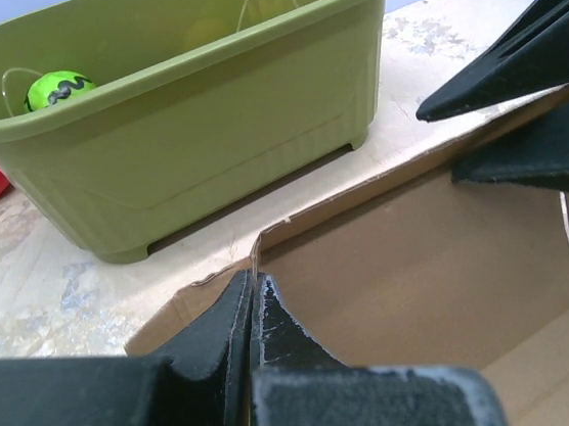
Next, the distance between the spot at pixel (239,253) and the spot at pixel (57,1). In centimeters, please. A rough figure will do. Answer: 37cm
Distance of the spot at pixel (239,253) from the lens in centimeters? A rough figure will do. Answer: 35cm
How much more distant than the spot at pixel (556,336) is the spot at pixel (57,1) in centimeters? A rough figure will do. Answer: 20cm
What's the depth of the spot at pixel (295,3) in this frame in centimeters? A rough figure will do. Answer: 50cm
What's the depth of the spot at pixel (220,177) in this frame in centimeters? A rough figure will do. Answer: 35cm
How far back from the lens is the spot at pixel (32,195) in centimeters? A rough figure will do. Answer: 30cm
